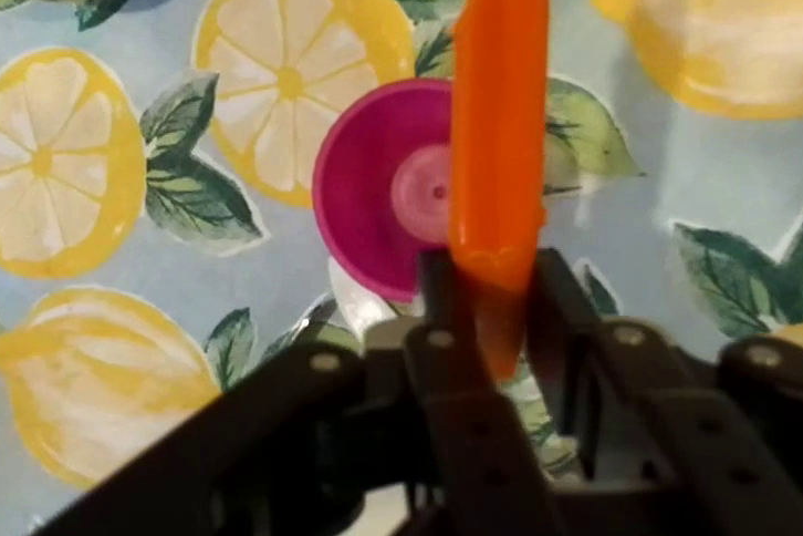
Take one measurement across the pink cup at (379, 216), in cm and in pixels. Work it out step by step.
Actual span: about 5.6 cm
Endpoints: (376, 295), (384, 85)
Apparent span = sqrt((384 - 376)^2 + (295 - 85)^2) = 210 px
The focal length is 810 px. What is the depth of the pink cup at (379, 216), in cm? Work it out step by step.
Distance = focal length * actual span / apparent span = 810 * 5.6 / 210 = 21.6 cm
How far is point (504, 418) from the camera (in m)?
0.100
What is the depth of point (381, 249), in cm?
22.6
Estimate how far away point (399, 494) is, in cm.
22.2
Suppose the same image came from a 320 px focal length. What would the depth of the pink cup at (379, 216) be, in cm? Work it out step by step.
Distance = focal length * actual span / apparent span = 320 * 5.6 / 210 = 8.5 cm
